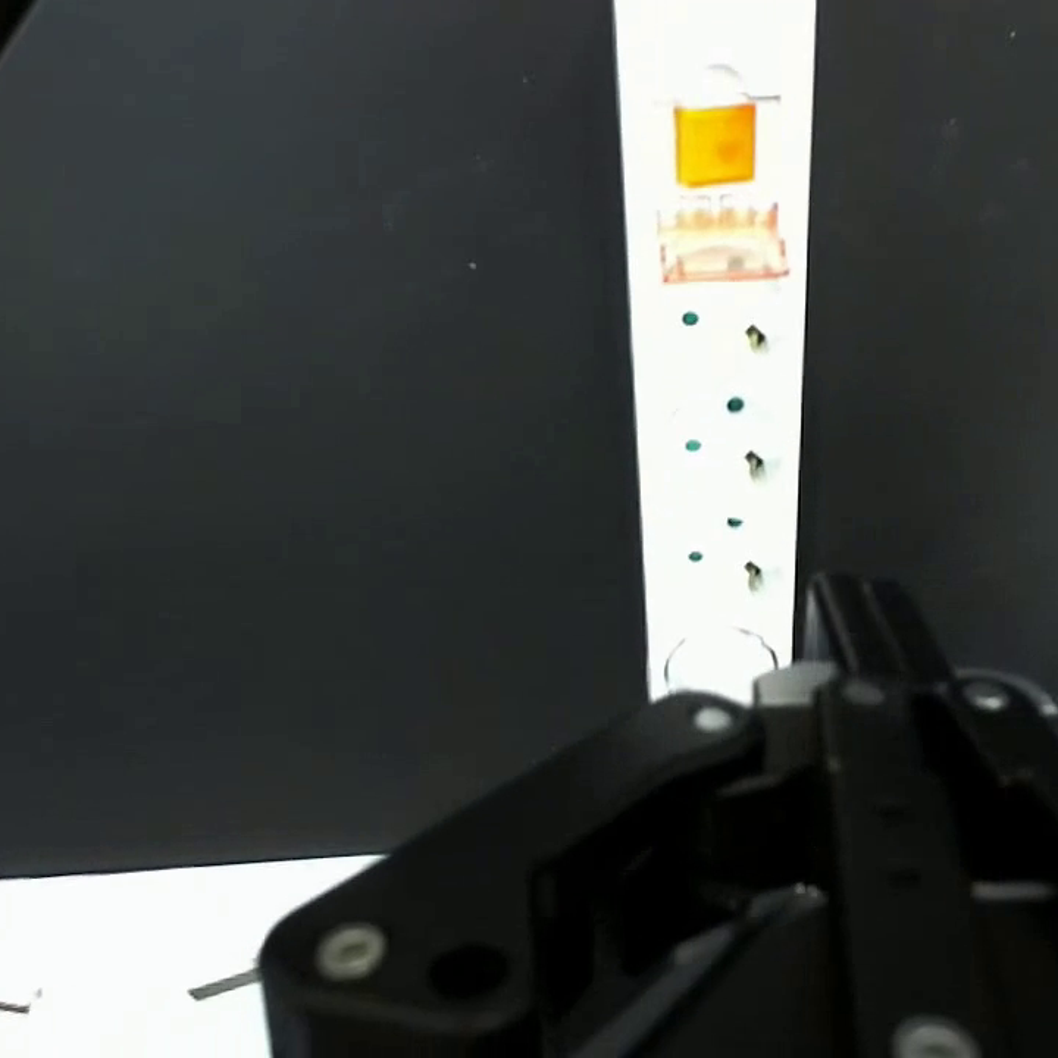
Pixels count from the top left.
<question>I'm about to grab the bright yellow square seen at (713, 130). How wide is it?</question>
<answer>2.0 cm</answer>
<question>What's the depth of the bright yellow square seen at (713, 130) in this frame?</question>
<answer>27.8 cm</answer>
